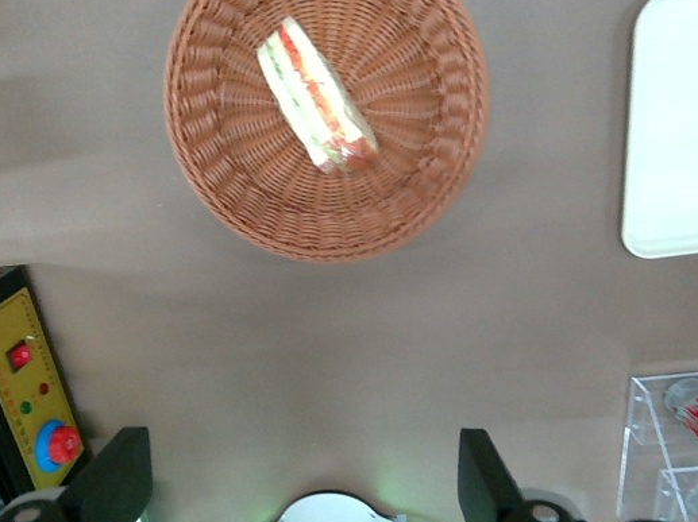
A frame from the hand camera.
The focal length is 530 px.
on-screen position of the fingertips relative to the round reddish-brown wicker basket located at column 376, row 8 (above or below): below
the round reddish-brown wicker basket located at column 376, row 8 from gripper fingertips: 0.43 metres
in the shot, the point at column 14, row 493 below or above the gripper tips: below
